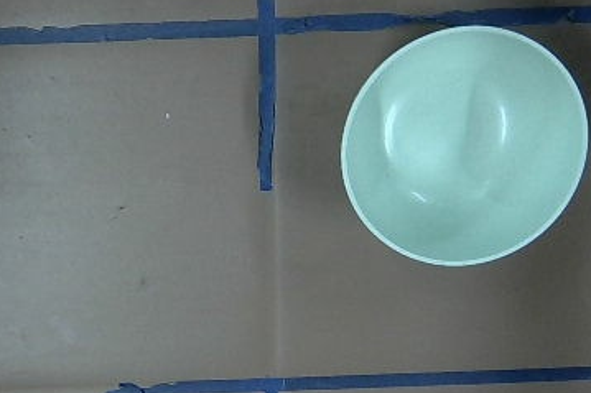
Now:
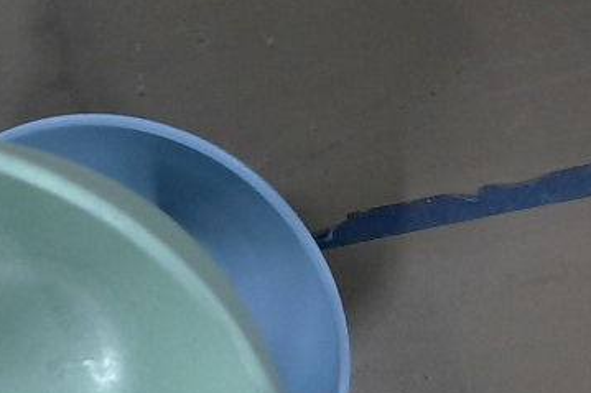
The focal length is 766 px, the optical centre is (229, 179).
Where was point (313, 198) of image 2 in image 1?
out of view
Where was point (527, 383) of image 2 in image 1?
[56, 140]
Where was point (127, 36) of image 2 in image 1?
out of view
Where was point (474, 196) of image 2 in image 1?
[39, 31]
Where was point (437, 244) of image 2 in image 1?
[16, 54]
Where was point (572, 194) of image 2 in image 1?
[89, 39]
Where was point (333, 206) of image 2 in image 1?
out of view
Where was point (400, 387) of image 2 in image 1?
out of view
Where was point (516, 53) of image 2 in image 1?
out of view
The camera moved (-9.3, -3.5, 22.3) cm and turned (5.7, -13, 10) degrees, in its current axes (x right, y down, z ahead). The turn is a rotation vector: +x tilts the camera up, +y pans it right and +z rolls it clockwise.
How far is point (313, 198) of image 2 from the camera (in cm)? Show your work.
Match in image 1: out of view, so can't triangulate
Depth ≈ 25.0 cm
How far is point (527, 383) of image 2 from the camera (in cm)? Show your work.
Match in image 1: (56, 140)
Lens distortion: small
Without the rotation = (56, 140) rotated by (-5.7, 13, -10) degrees = (234, 231)
Shift in x = 234 - 527 = -293 px
Pixels from centre = 234 - 229 = 5 px
Depth = (focal length × move right - pixels from centre × move ahead) / shift = (766 × (-9.3) - 5 × 22.3) / (-293) = (-7123.8 - 111.5) / (-293) = -7235.3 / (-293) = 24.7 cm
